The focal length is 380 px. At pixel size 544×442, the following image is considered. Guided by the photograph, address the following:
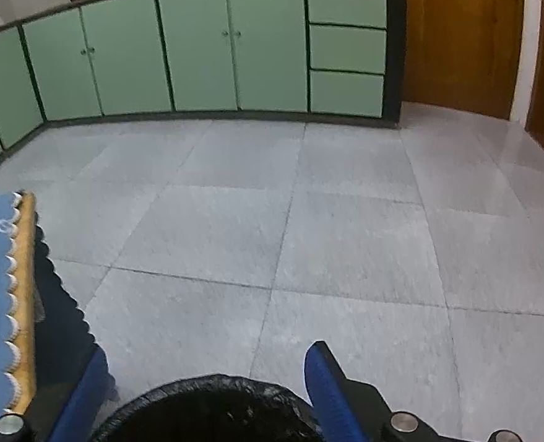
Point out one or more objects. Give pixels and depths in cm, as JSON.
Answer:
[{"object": "black bag", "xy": [268, 423], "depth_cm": 44.1}]

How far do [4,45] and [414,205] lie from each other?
227.0 cm

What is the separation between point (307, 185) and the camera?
1.435m

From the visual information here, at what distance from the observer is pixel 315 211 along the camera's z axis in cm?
129.5

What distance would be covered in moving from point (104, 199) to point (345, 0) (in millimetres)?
1386

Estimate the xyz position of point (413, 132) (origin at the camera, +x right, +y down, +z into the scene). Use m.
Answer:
(0.754, -0.465, 1.875)

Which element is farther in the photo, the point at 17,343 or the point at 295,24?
the point at 295,24

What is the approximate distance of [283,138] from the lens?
69.91 inches

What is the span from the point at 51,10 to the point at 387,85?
1.867m

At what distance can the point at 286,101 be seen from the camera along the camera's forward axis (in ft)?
6.141

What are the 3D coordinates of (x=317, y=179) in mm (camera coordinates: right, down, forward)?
(177, -160, 1469)

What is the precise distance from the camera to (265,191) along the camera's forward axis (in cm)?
139.9

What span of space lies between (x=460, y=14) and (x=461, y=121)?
67.2 centimetres

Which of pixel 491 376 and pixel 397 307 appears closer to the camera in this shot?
pixel 491 376

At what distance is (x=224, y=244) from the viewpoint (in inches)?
45.62

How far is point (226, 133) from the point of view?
6.070 feet

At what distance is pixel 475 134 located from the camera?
6.293 ft

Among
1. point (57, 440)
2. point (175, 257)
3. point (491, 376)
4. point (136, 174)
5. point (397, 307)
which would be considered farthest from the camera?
point (136, 174)
